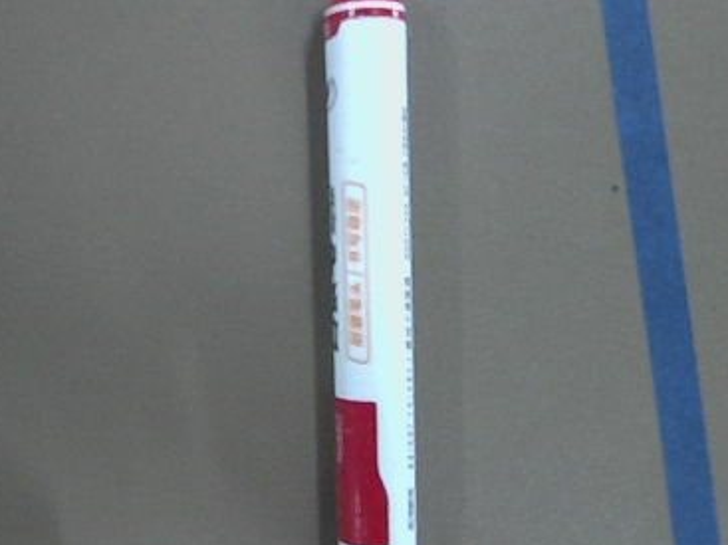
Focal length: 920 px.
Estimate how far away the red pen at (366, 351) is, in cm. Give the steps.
Real size: about 1.4 cm
Opposite edges: (335, 352), (410, 350)
Size in the image = sqrt((410 - 335)^2 + (352 - 350)^2) = 75 px
Depth = focal length * real size / size in the image = 920 * 1.4 / 75 = 17.2 cm
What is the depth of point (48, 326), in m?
0.18
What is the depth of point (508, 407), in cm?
18.7
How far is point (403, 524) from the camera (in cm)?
17.0
